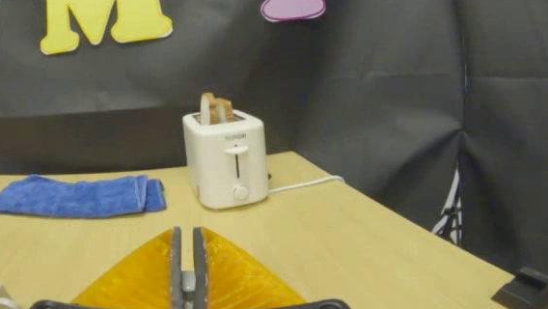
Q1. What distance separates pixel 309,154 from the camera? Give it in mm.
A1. Looks like 858 mm.

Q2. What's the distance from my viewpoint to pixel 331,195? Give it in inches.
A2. Roughly 23.7 in from the viewpoint.

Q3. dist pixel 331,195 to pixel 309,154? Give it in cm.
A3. They're about 27.1 cm apart.

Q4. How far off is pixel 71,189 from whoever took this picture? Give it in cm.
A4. It's roughly 57.5 cm from the lens.

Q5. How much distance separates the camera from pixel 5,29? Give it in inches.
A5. Approximately 22.7 in.

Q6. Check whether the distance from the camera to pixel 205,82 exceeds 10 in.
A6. yes

